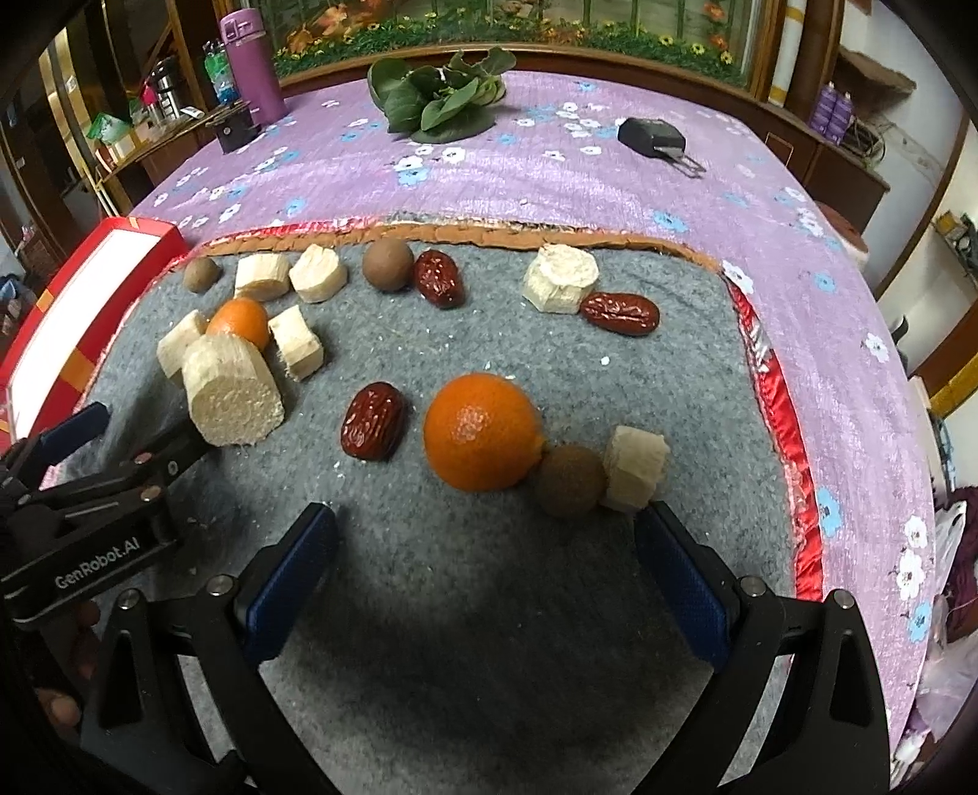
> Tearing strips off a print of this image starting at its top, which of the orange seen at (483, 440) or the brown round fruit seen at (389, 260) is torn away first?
the brown round fruit
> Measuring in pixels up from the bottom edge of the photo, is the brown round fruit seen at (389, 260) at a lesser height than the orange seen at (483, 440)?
no
